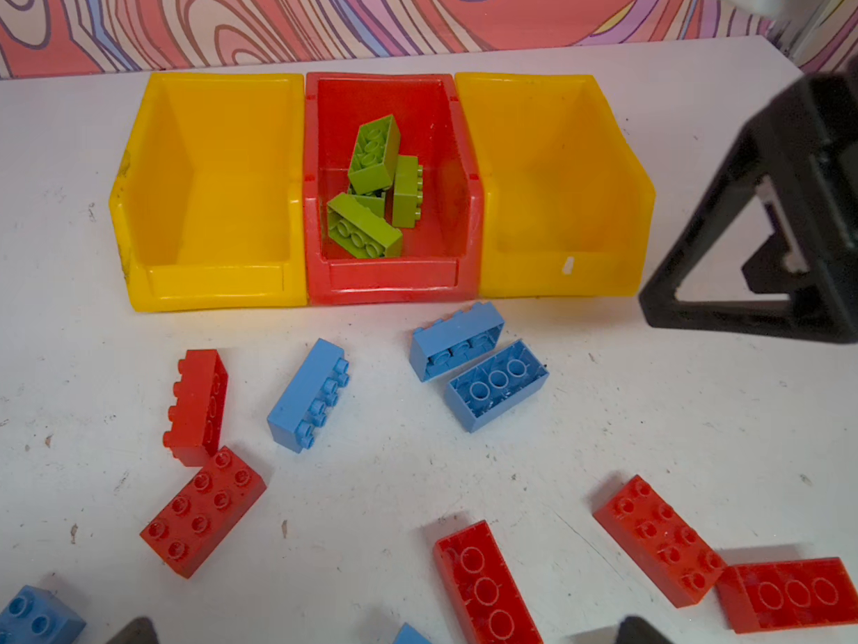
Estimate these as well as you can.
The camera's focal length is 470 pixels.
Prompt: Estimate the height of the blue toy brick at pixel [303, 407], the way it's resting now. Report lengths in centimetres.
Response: 3.2 centimetres

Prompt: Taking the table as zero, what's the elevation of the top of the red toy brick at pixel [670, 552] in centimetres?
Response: 2.3 centimetres

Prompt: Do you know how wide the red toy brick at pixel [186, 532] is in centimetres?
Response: 3.5 centimetres

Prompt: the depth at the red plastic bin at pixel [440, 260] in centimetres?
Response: 33.0 centimetres

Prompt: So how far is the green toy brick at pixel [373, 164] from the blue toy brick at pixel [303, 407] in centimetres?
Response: 20.0 centimetres

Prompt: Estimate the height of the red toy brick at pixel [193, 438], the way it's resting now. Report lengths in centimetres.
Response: 3.1 centimetres

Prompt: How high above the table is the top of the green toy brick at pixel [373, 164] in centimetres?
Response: 5.3 centimetres

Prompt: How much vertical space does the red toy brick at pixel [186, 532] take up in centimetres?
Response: 2.3 centimetres

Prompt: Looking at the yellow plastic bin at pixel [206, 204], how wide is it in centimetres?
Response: 12.1 centimetres

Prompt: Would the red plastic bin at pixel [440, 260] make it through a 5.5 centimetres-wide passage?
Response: no

